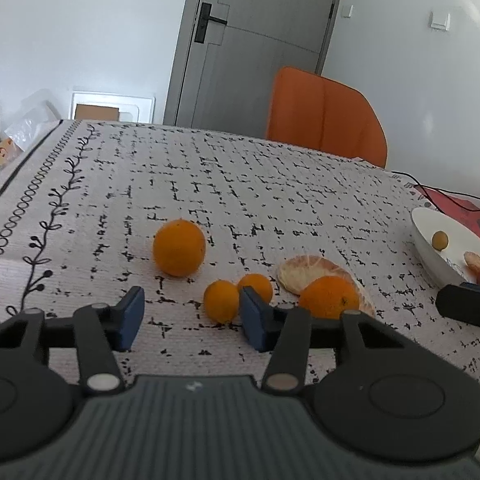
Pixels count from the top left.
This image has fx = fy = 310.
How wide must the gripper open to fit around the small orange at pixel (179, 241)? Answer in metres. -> Maybe 0.036m.
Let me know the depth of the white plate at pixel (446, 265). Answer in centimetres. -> The camera is 22.8cm from the white plate at pixel (446, 265).
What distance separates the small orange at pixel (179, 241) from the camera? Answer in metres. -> I'd say 0.198m.
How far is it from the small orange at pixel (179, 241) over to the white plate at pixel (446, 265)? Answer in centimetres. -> Close to 26.7cm.
